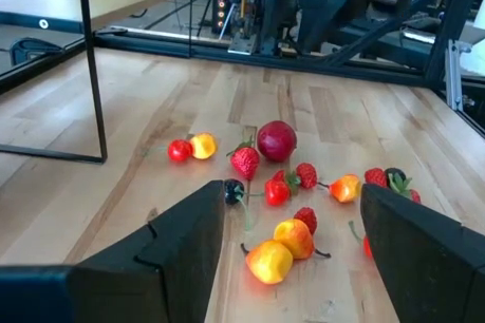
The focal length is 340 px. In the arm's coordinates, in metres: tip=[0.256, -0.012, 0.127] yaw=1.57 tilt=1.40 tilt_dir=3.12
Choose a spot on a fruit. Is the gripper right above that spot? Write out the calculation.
Fruit: at (276, 140)
Spot straight below the gripper: below the picture
Offset right in the picture ≈ 0.020 m
Offset up in the picture ≈ 0.260 m
Picture right, in the arm's axes = (cos(yaw), sin(yaw)) = (cos(1.57), sin(1.57)) = (0.001, 1.000)
Picture up, in the arm's axes = (-sin(yaw), cos(yaw)) = (-1.000, 0.001)
Move = offset right × picture right + offset up × picture up = 0.020 × (0.001, 1.000) + 0.260 × (-1.000, 0.001) = (-0.260, 0.020) m
Goal = tip + move = (0.256, -0.012) + (-0.260, 0.020) = (-0.004, 0.008) m
Length of the move = √((-0.260)² + 0.020²) = 0.261 m
Lined up (within 0.02 m)? 0.261 ≥ 0.02, so no
